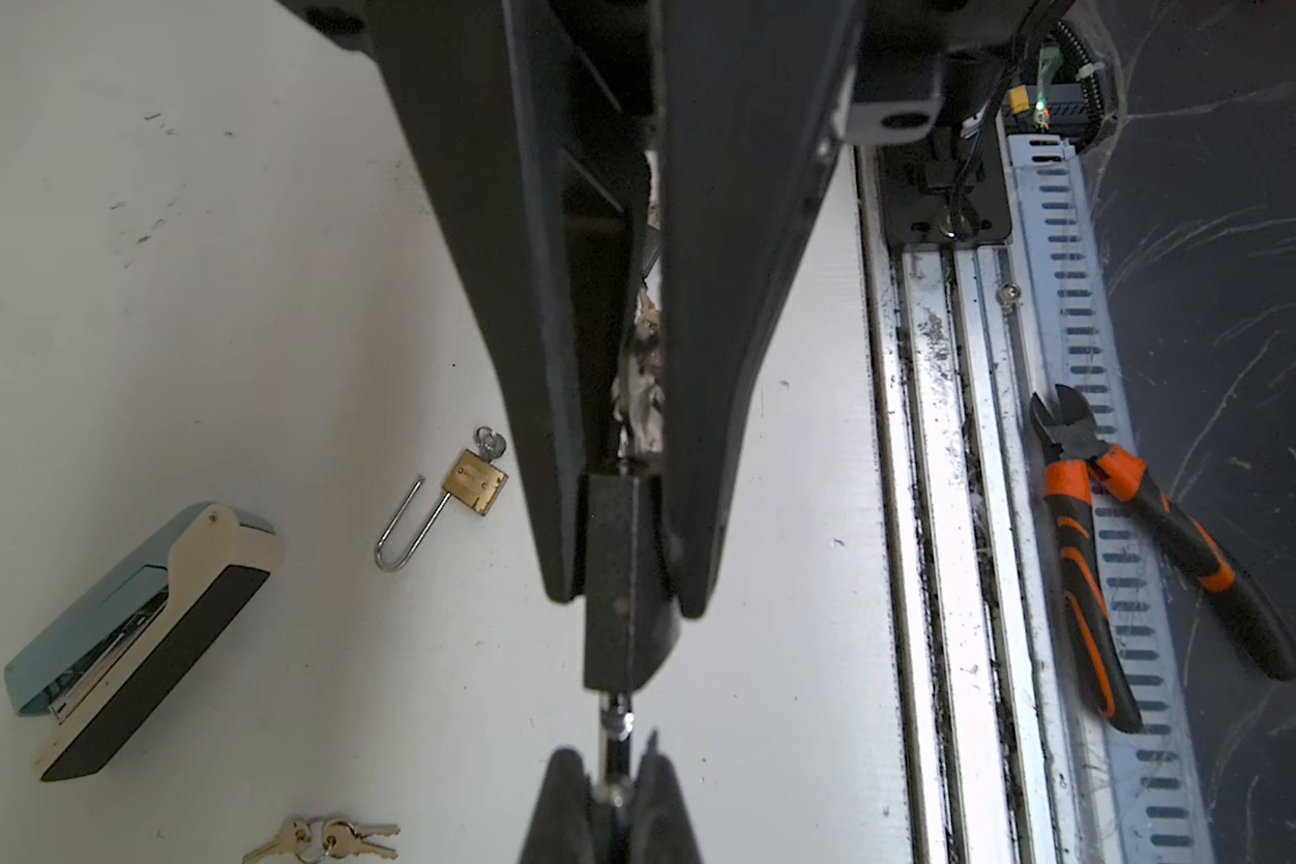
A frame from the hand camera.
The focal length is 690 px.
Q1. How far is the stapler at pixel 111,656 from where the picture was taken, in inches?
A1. 14.7

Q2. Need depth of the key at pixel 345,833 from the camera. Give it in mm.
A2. 358

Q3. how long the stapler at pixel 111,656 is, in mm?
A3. 145

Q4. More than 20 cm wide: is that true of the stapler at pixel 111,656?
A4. nope

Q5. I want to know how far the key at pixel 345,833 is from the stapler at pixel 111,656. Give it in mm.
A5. 156

